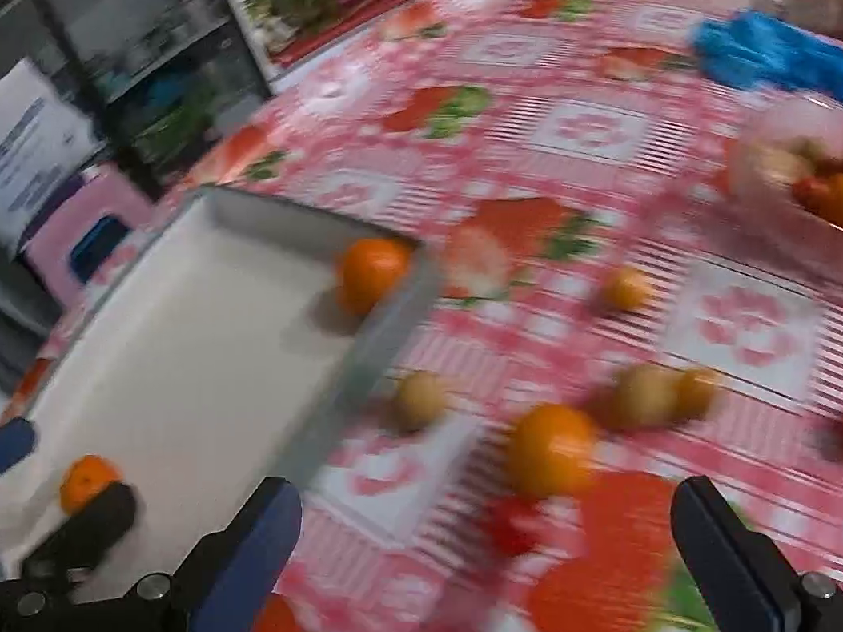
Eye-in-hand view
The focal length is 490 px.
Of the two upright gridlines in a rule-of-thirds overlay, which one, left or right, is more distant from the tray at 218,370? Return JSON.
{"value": "right"}
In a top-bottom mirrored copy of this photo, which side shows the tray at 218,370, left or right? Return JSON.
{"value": "left"}
